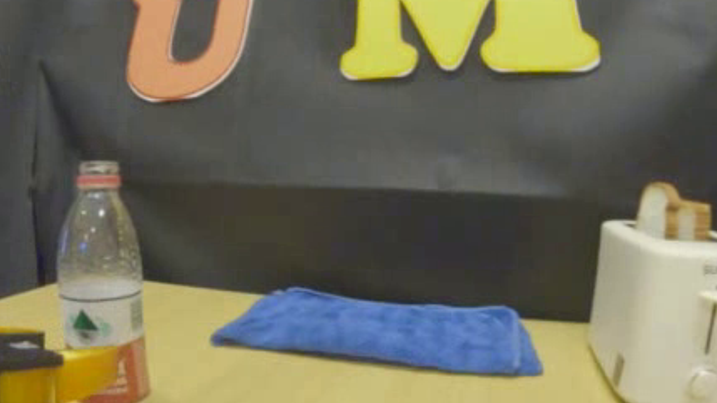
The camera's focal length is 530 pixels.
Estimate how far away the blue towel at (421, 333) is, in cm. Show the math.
Actual size ≈ 35.3 cm
Endpoints: (238, 318), (532, 343)
Size in pixels = √((532 − 238)² + (343 − 318)²) = 295 px
Depth = focal length × actual size / size in pixels = 530 × 35.3 / 295 = 63.4 cm
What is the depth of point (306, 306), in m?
0.67
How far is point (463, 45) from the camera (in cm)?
62.9
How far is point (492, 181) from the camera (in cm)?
63.9
